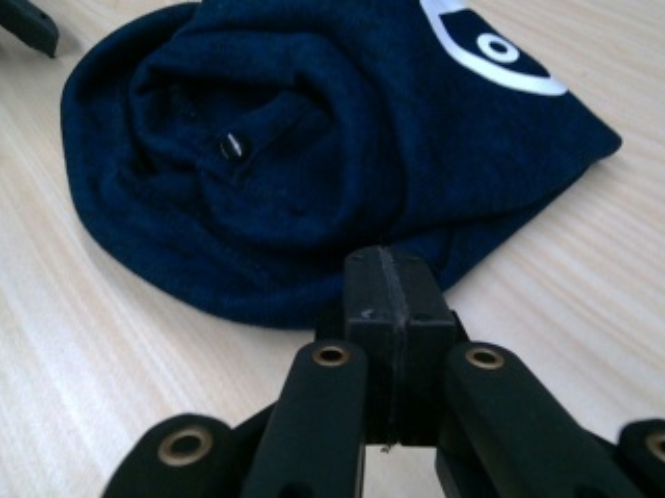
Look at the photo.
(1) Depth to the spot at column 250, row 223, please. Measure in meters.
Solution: ~0.176 meters
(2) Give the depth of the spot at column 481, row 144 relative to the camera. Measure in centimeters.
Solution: ~18.9 centimeters
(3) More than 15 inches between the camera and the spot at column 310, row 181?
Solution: no
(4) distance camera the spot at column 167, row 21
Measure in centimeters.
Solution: ~23.0 centimeters
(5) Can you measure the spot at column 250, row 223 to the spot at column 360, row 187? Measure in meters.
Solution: ~0.045 meters
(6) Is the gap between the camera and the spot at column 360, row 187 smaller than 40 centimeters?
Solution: yes
